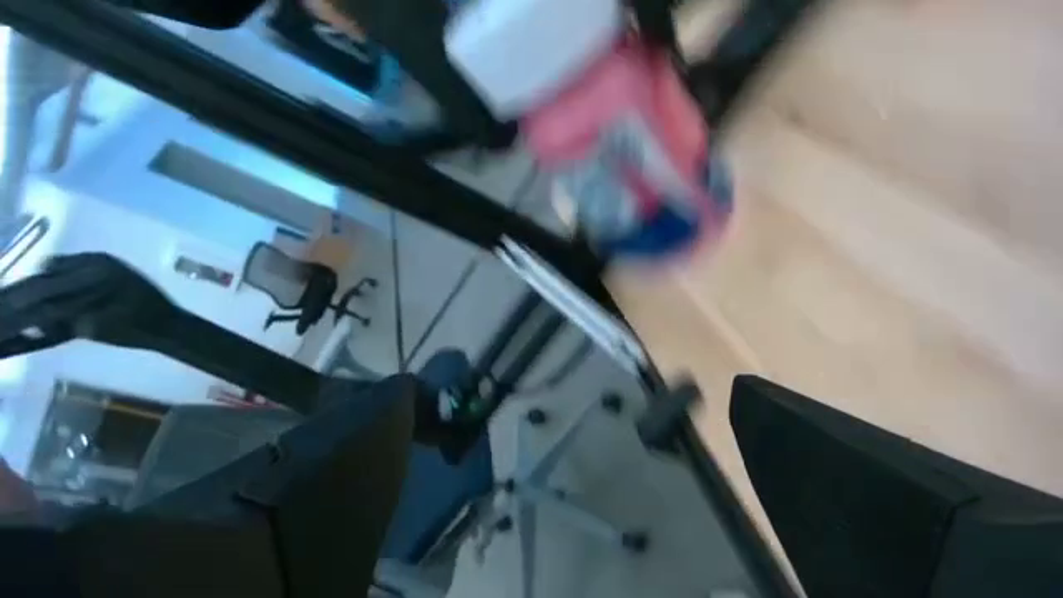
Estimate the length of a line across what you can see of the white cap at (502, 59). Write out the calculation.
Physical size ≈ 2.9 cm
Edge pixels: (450, 59), (593, 59)
Size in pixels = 593 − 450 = 143 px
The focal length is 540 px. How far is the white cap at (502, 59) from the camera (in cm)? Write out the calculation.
Distance = focal length × physical size / size in pixels = 540 × 2.9 / 143 = 11.0 cm
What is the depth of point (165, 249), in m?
3.916
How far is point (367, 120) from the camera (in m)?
0.395
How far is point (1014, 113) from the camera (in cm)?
28.0
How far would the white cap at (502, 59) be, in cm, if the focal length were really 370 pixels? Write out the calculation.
Distance = focal length × physical size / size in pixels = 370 × 2.9 / 143 = 7.5 cm
